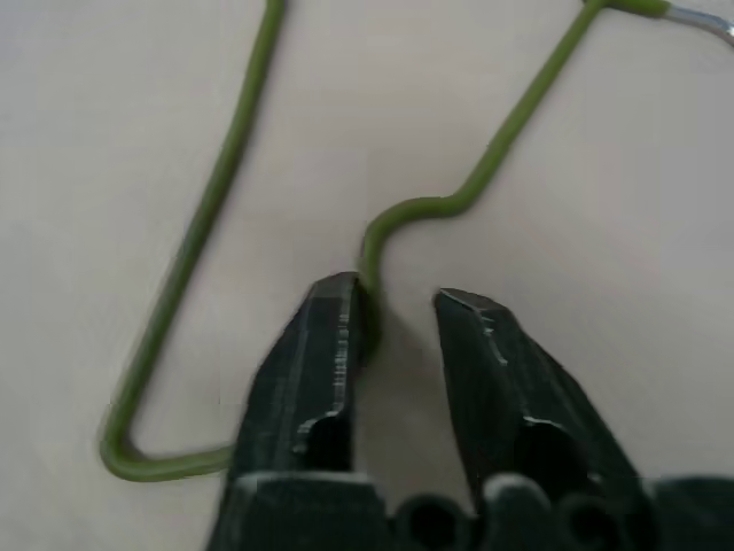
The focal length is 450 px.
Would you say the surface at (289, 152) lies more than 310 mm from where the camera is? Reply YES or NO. NO
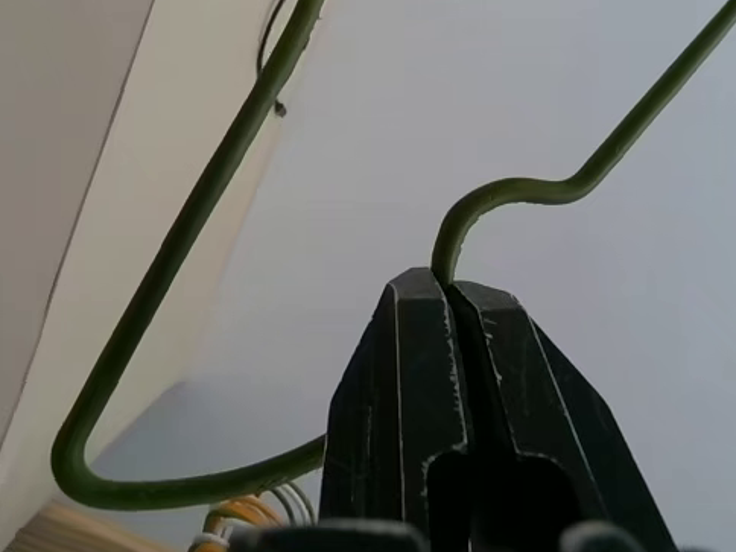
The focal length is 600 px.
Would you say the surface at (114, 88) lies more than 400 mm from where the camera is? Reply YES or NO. NO
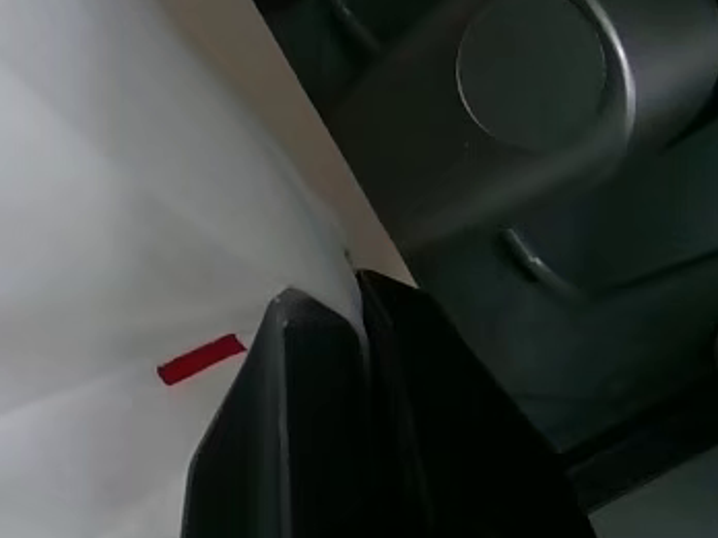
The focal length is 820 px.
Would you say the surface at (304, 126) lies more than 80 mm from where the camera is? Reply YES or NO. YES
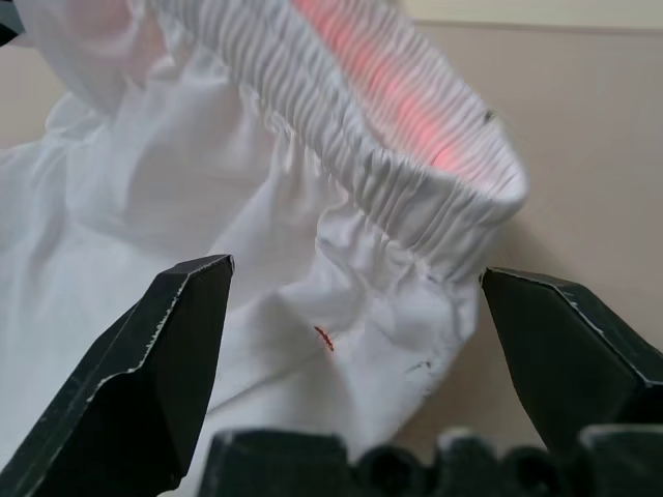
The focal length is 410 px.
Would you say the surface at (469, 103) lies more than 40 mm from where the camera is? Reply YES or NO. YES
